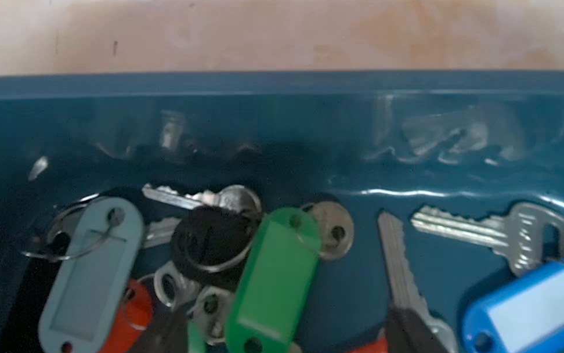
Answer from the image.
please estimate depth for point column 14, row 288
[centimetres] 14.1 centimetres
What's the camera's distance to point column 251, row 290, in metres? 0.134 metres
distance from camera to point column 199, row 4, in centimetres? 16.2 centimetres
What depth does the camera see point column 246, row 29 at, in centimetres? 16.0 centimetres
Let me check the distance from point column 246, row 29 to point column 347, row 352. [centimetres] 11.9 centimetres
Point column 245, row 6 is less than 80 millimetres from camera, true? No
